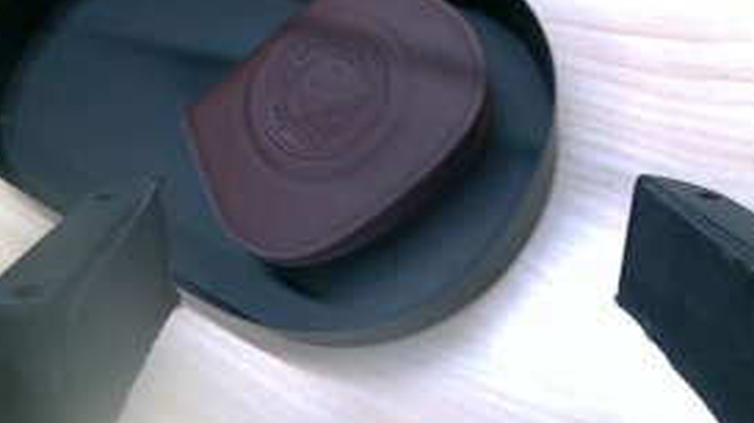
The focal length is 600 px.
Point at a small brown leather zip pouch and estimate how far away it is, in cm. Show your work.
Pixel: (335, 131)
Edges: (224, 227), (462, 21)
Apparent size = sqrt((462 - 224)^2 + (227 - 21)^2) = 315 px
Actual size ≈ 10.6 cm
Depth = focal length * actual size / apparent size = 600 * 10.6 / 315 = 20.2 cm
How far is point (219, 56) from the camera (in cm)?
27.8
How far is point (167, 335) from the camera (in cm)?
22.7
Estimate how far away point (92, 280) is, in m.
0.071
